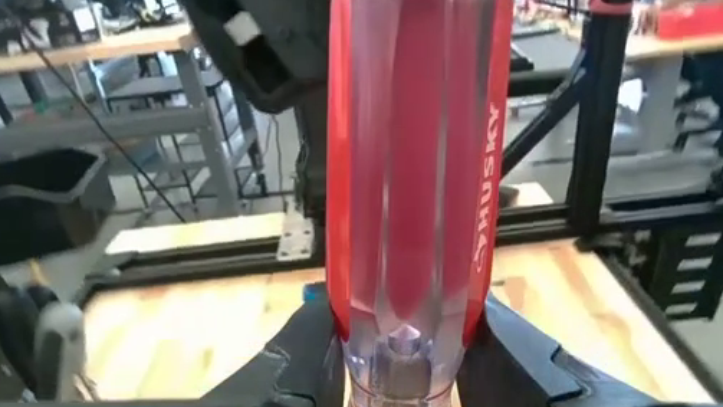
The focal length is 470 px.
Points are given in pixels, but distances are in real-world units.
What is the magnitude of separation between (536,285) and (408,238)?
1.857ft

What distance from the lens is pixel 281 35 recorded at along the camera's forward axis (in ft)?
0.552

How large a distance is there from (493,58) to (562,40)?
1396 mm

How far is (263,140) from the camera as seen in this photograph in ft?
9.133

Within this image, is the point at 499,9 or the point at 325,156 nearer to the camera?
the point at 499,9

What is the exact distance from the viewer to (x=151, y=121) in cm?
206.7

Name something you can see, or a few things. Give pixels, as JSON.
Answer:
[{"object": "red clear-handled screwdriver", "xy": [411, 154]}]

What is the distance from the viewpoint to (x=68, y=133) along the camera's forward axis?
2168 millimetres

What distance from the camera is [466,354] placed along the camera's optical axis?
88 millimetres

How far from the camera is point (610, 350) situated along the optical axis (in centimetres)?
48.1

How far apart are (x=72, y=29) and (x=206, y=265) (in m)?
1.753

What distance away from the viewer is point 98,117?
217.9 cm

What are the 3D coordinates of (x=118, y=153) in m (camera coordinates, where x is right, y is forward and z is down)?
(-1.185, 2.284, -0.244)

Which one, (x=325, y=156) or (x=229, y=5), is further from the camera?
(x=325, y=156)

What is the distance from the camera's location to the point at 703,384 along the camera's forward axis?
0.430 metres

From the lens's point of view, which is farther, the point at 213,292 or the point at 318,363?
the point at 213,292

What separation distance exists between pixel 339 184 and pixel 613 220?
2.226ft

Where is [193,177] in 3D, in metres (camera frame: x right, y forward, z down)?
(-0.958, 2.669, -0.145)
